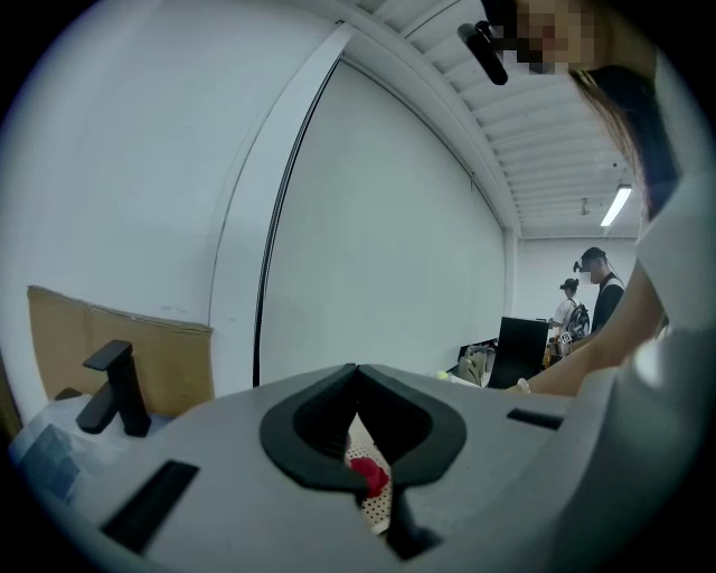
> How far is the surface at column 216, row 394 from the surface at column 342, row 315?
0.51 m
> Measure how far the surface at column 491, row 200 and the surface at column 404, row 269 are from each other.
2.54 m
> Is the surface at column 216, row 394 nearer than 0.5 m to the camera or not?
yes
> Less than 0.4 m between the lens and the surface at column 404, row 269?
no
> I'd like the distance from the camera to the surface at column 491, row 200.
2.10 m
